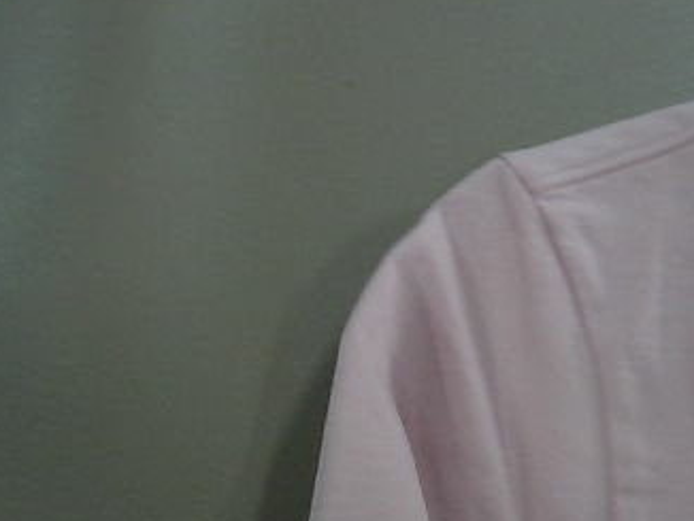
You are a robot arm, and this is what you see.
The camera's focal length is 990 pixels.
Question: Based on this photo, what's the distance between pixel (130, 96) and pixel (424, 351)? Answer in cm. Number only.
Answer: 12.3

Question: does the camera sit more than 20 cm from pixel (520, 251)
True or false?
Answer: True

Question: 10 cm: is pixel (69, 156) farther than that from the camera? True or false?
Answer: True

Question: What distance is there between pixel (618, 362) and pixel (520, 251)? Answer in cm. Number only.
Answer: 4.0

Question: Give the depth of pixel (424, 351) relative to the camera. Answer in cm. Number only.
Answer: 24.9

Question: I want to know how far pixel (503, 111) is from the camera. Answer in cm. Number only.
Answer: 29.8

